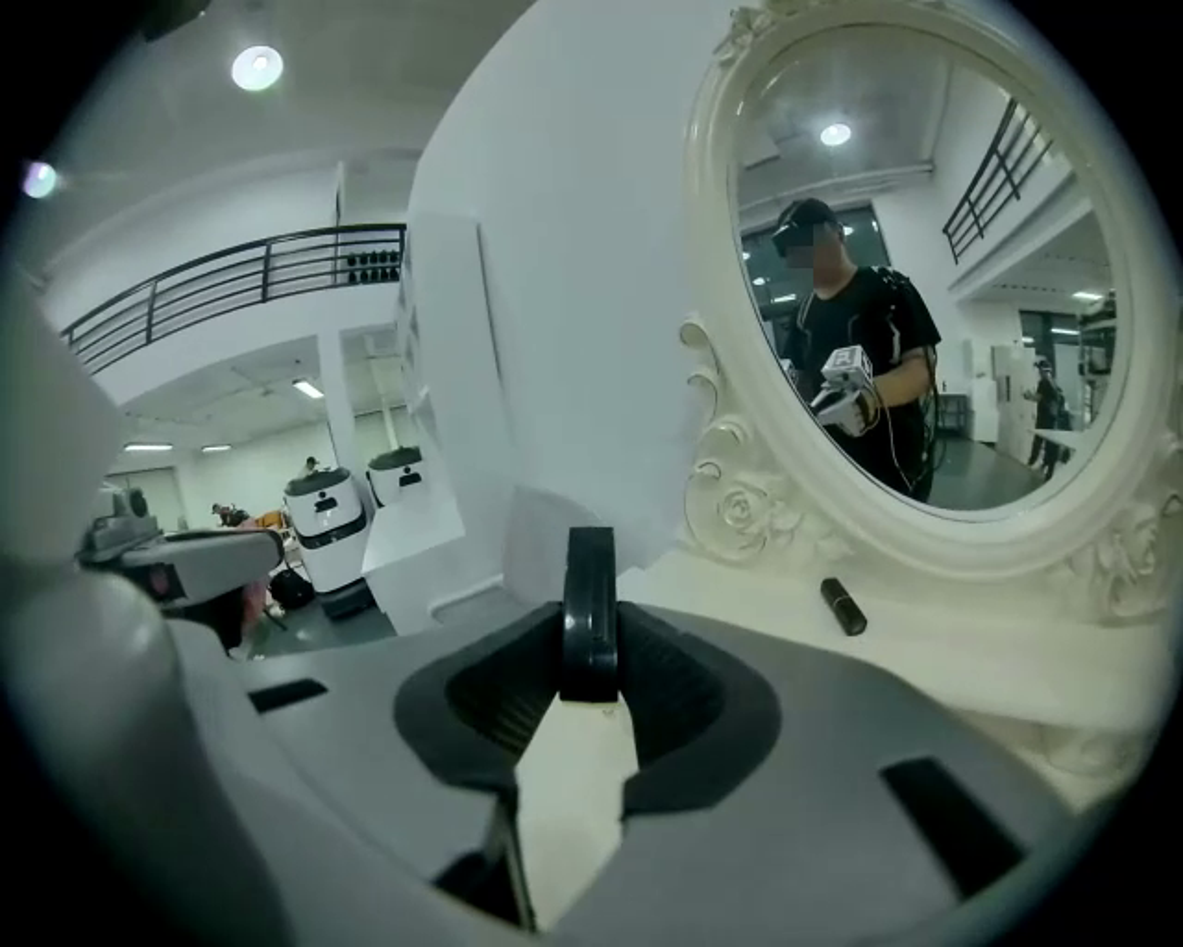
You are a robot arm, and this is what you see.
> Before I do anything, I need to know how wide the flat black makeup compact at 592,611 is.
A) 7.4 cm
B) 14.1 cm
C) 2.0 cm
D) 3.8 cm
C
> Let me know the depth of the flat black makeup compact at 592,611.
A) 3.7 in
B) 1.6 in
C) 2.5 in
A
